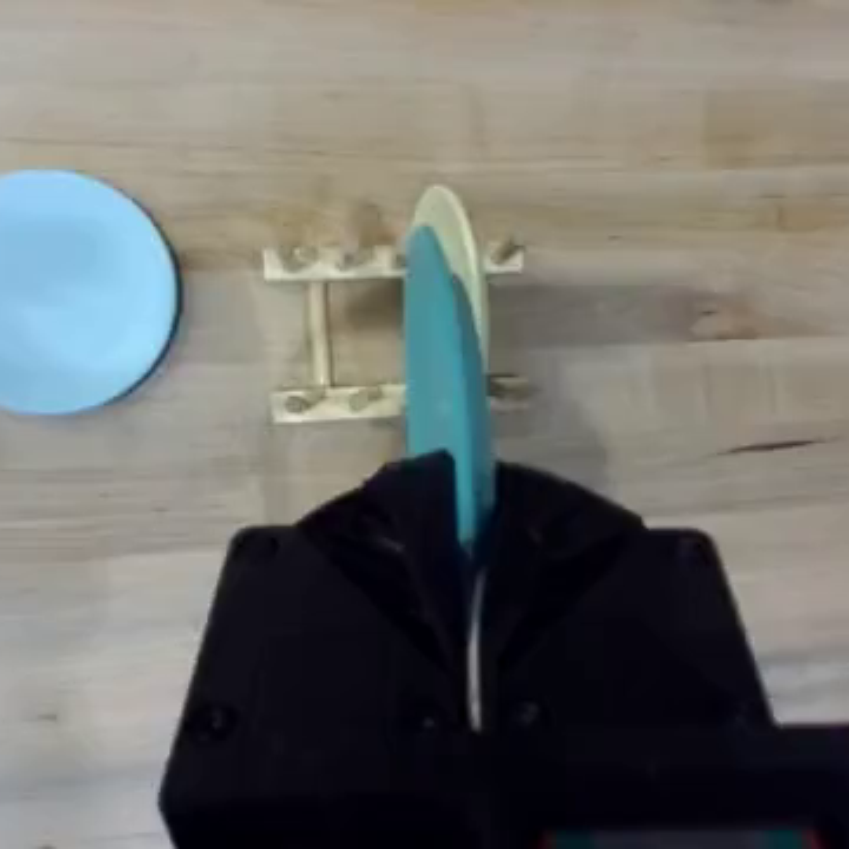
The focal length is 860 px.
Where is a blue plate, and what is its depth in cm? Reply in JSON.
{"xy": [45, 267], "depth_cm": 40.5}
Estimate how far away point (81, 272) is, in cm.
40.7
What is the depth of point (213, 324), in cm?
42.1
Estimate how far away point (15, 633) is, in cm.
41.1
